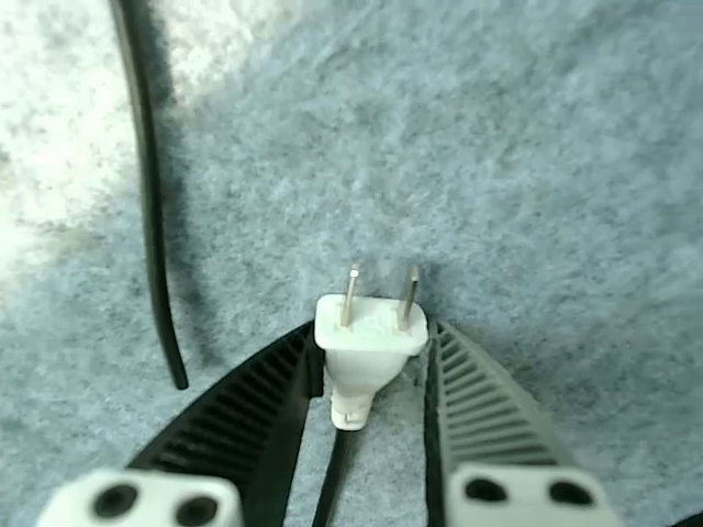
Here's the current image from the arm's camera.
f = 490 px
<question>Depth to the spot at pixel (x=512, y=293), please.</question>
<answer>Approx. 11.5cm</answer>
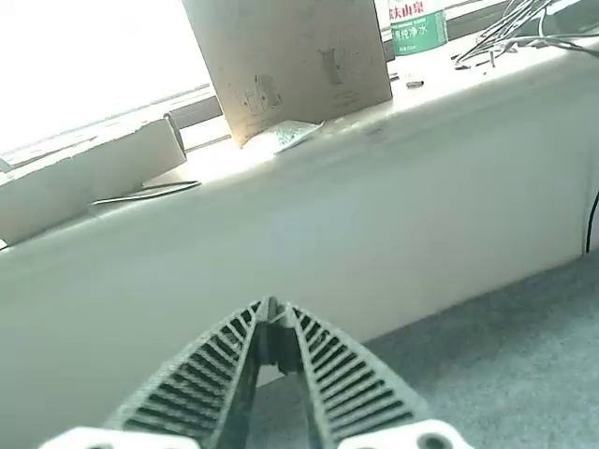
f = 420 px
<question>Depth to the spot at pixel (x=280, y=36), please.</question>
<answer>Approx. 44.5cm</answer>
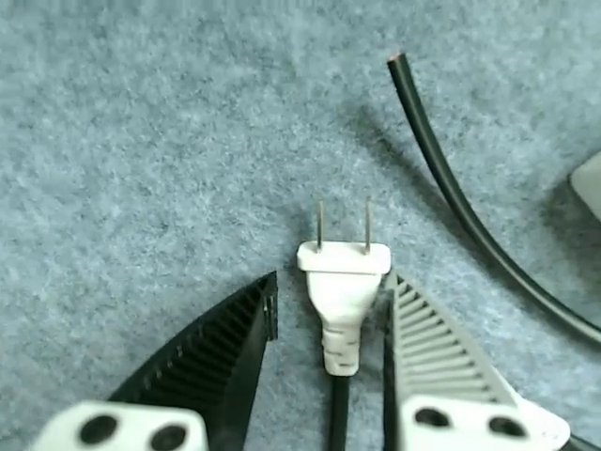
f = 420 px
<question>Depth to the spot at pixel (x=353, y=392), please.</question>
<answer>Approx. 12.8cm</answer>
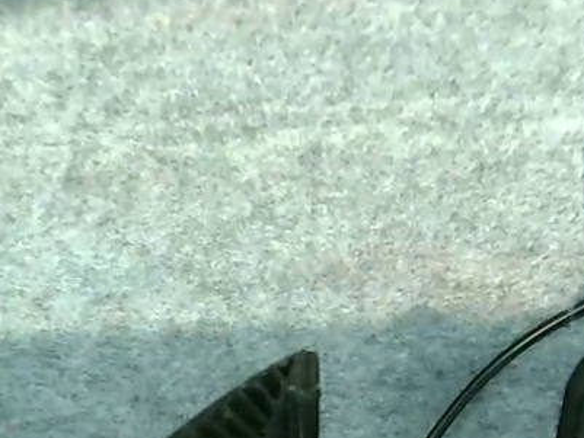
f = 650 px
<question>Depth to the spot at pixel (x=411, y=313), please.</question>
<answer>Approx. 17.4cm</answer>
